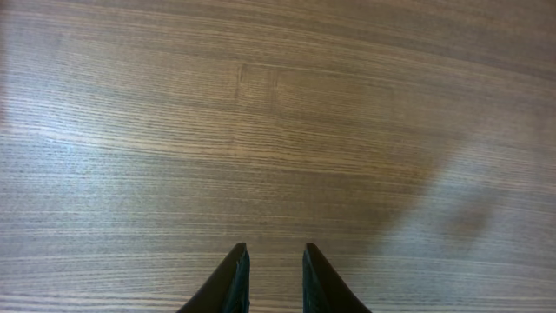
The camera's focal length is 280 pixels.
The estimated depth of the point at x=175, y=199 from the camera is 25.3 cm.
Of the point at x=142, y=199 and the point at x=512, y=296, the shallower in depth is the point at x=142, y=199.
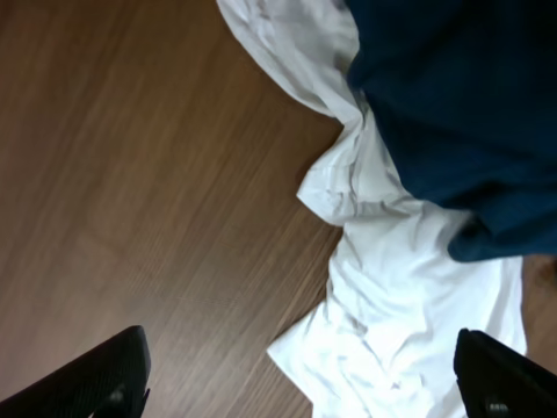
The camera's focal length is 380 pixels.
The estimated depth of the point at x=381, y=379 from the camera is 33.4 cm.
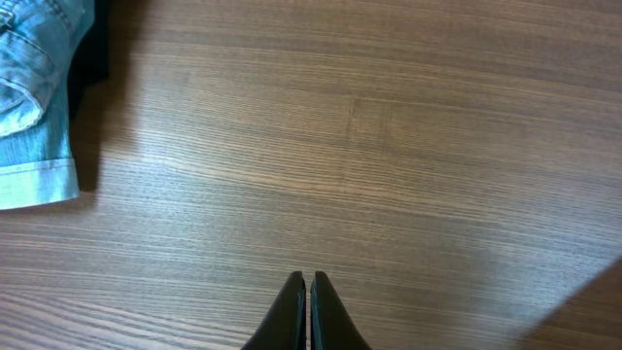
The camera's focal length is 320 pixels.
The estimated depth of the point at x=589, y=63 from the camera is 32.4 cm.
